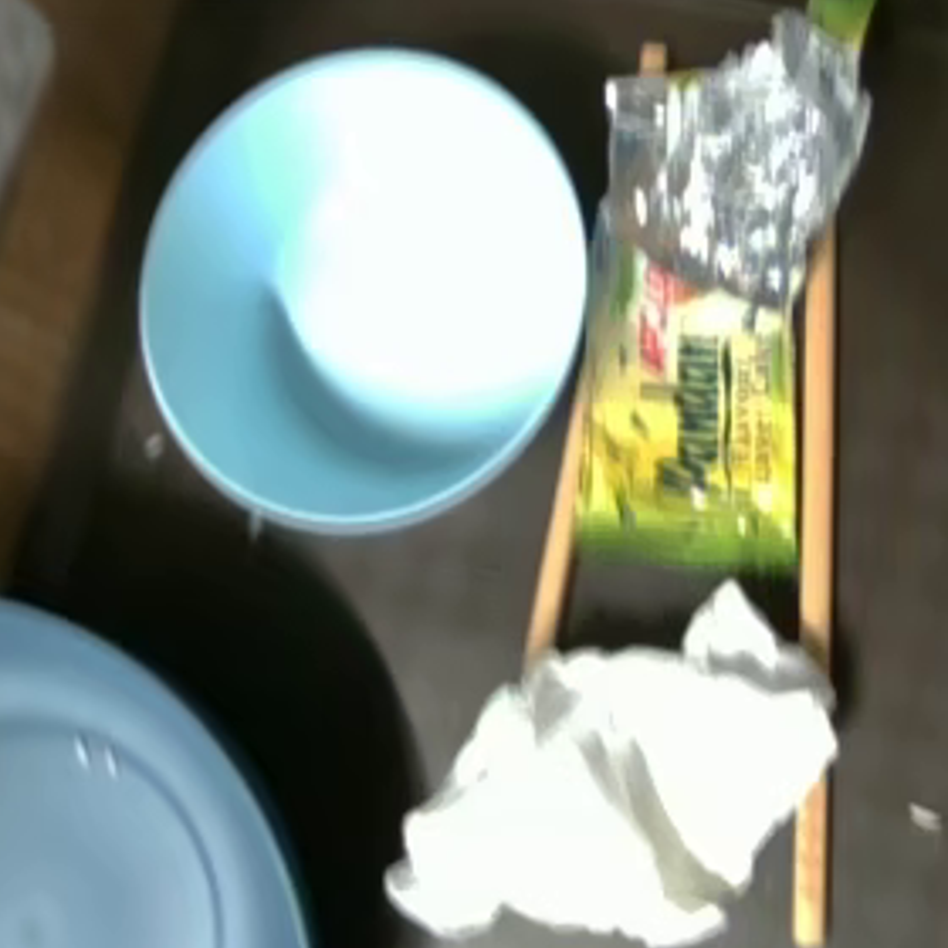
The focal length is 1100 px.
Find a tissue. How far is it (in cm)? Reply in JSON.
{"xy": [641, 760], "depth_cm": 26.6}
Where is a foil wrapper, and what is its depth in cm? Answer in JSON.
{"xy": [739, 133], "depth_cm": 27.1}
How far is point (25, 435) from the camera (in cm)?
35.3
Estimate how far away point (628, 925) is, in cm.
26.1
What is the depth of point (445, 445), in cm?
30.7
